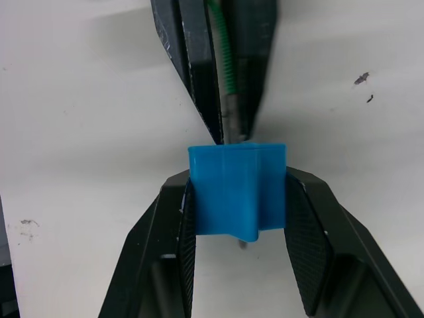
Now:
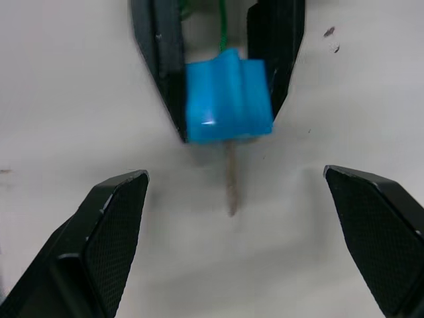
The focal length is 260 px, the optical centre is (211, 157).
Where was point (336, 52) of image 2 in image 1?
[369, 101]
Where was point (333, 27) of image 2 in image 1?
[367, 73]
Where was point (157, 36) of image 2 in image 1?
moved
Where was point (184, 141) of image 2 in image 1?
moved
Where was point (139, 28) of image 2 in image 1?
moved
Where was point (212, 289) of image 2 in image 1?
out of view
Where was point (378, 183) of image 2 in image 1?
on the gripper
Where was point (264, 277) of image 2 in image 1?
out of view
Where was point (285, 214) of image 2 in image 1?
hidden
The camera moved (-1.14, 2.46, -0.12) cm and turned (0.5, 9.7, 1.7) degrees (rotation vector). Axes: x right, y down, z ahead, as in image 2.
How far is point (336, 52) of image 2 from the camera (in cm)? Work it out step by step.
Same point in image 1: (369, 101)
Lens distortion: small
Without the rotation = (369, 101) rotated by (-0.5, -9.7, -1.7) degrees = (312, 104)
Shift in y = 104 − 52 = 52 px
Pixels from centre = 104 − 157 = -53 px
Depth = (focal length × move down − pixels from centre × move ahead) / shift = (260 × 2.46 − (-53) × (-0.12)) / 52 = (639.6 − 6.36) / 52 = 633.24 / 52 = 12.2 cm
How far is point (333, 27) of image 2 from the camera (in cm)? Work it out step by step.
Same point in image 1: (367, 73)
Lens distortion: small
Without the rotation = (367, 73) rotated by (-0.5, -9.7, -1.7) degrees = (310, 78)
Shift in y = 78 − 27 = 51 px
Pixels from centre = 78 − 157 = -79 px
Depth = (focal length × move down − pixels from centre × move ahead) / shift = (260 × 2.46 − (-79) × (-0.12)) / 51 = (639.6 − 9.48) / 51 = 630.12 / 51 = 12.4 cm
